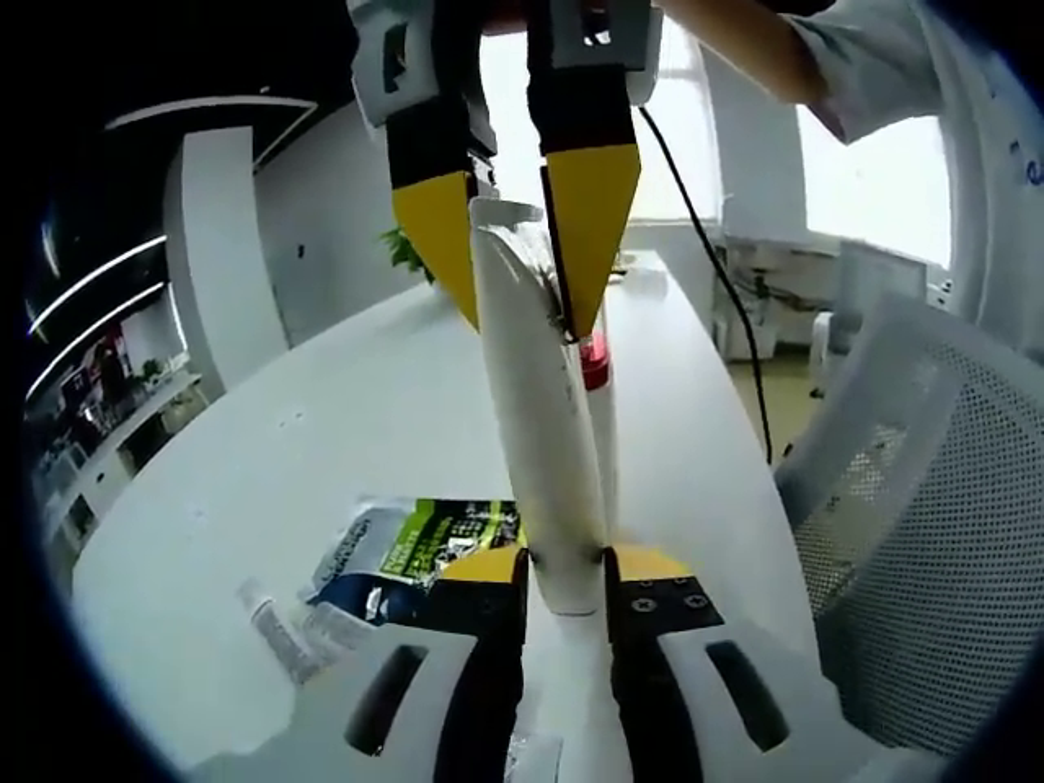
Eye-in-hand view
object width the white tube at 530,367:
2.4 cm
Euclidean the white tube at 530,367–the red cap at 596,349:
6.1 cm
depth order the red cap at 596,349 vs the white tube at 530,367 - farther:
The red cap
